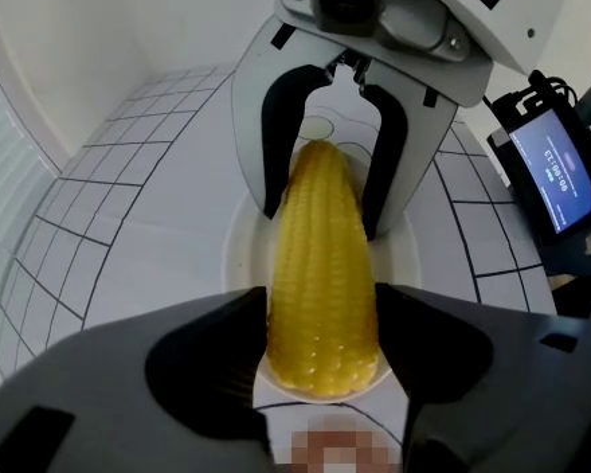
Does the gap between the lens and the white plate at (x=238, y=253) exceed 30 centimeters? no
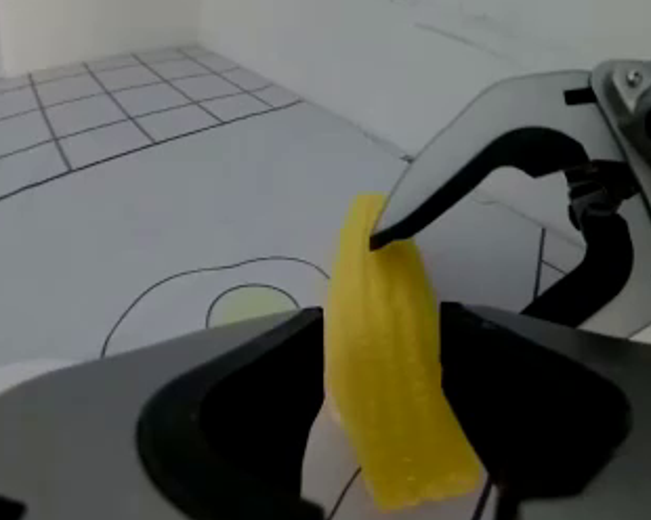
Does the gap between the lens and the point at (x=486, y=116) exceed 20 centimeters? no
